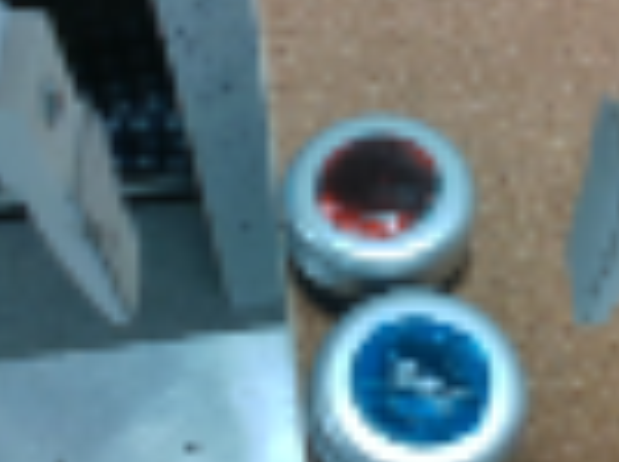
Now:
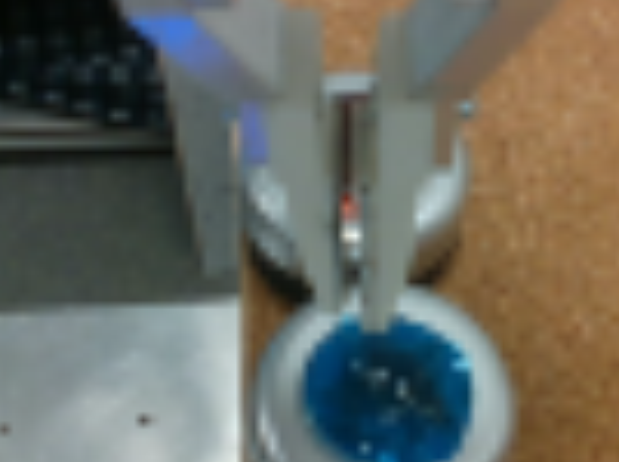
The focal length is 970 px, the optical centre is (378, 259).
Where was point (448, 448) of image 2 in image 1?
[472, 421]
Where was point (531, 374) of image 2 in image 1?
[540, 361]
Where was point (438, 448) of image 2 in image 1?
[464, 421]
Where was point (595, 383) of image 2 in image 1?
[595, 365]
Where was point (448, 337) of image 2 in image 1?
[467, 331]
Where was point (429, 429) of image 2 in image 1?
[456, 407]
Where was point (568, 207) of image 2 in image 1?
[563, 219]
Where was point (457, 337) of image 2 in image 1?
[475, 331]
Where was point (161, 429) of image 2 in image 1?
[211, 452]
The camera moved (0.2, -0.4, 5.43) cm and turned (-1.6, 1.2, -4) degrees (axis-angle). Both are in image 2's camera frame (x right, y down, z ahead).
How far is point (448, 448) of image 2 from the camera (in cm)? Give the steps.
Same point in image 1: (472, 421)
Lens distortion: small
With the camera's turn undone = (472, 421) rotated by (1.6, -1.2, 4) degrees = (441, 398)
Shift in y = 398 - 448 = -50 px
Pixels from centre = 398 - 259 = 139 px
Depth = (focal length * move down - pixels from centre * move ahead) / shift = (970 * (-0.4) - 139 * 5.43) / (-50) = (-388 - 754.77) / (-50) = -1142.77 / (-50) = 22.9 cm
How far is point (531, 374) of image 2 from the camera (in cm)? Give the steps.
Same point in image 1: (540, 361)
Lens distortion: small
With the camera's turn undone = (540, 361) rotated by (1.6, -1.2, 4) degrees = (512, 344)
Shift in y = 344 - 374 = -30 px
Pixels from centre = 344 - 259 = 85 px
Depth = (focal length * move down - pixels from centre * move ahead) / shift = (970 * (-0.4) - 85 * 5.43) / (-30) = (-388 - 461.55) / (-30) = -849.55 / (-30) = 28.3 cm
